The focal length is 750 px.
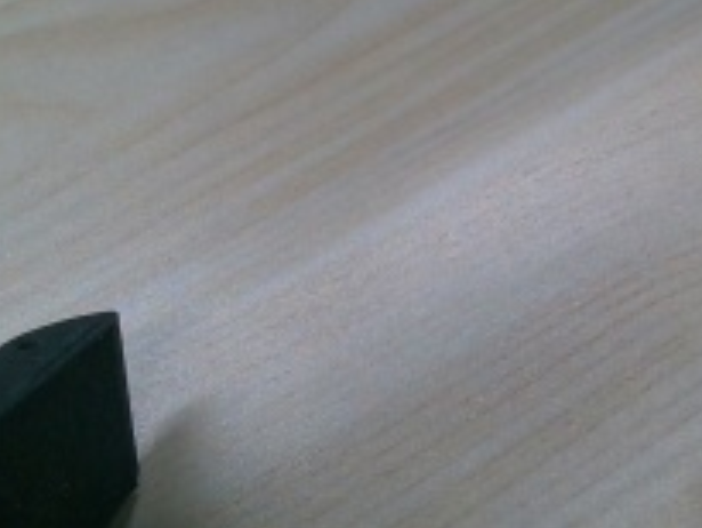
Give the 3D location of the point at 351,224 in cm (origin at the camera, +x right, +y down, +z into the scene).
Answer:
(0.0, -0.7, 13.8)

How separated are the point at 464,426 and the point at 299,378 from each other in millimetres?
28

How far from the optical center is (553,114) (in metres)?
0.146

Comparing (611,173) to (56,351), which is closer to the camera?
(56,351)

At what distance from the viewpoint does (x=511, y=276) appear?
129 millimetres

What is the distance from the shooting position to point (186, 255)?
13.7 centimetres

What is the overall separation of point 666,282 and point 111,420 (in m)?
0.092

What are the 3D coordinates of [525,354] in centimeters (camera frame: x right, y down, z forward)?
(2.9, 1.5, 12.2)

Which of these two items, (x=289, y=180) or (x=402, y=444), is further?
(x=289, y=180)

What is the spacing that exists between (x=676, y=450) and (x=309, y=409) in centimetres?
5.9

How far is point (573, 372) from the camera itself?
0.120 metres

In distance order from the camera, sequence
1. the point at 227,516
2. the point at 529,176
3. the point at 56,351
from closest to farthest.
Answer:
1. the point at 56,351
2. the point at 227,516
3. the point at 529,176

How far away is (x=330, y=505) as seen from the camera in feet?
0.371

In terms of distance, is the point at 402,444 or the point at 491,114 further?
the point at 491,114

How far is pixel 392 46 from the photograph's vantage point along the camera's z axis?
0.159 metres

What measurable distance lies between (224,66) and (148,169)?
0.094ft

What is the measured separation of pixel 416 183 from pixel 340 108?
2.4 centimetres

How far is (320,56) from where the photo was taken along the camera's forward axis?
0.159m

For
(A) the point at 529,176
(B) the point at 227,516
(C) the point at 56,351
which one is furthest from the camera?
(A) the point at 529,176

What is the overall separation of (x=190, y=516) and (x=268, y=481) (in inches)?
0.50

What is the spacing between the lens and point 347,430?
0.119 metres

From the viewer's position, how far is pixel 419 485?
0.113 m

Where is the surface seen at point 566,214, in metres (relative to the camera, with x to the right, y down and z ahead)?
(0.040, -0.009, 0.135)
